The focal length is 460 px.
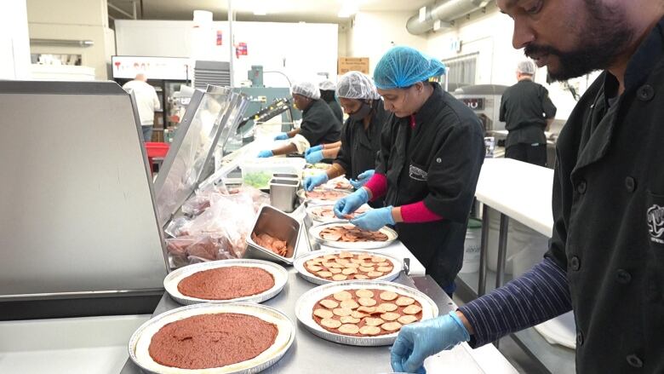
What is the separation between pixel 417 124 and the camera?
6.85 feet

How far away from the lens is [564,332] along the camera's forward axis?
2633 mm

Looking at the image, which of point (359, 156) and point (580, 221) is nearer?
point (580, 221)

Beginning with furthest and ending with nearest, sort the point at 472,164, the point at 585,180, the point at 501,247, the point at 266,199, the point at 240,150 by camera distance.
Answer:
the point at 240,150, the point at 501,247, the point at 266,199, the point at 472,164, the point at 585,180

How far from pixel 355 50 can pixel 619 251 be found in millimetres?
10672

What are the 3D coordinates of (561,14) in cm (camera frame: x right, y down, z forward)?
(37, -28, 75)

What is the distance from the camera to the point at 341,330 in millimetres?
1142

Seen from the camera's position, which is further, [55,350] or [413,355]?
[55,350]

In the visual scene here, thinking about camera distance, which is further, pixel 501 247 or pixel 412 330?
pixel 501 247

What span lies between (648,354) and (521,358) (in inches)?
92.4

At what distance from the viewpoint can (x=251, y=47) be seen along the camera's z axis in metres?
10.0

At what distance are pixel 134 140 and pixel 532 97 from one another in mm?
5235

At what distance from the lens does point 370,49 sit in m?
10.5

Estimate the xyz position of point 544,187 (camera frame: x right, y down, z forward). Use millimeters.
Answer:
(1329, 5, 2889)

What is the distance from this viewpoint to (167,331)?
1.11 m

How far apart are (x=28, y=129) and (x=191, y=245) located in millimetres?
666

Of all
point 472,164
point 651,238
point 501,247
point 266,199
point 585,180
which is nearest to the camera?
point 651,238

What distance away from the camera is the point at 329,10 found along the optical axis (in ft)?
33.5

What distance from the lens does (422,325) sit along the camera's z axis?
1033 mm

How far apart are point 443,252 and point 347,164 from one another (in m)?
1.40

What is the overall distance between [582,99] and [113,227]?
1156mm

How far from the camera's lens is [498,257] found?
3.07 meters

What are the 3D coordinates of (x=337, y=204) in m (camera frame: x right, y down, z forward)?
(0.03, 0.08, 2.27)
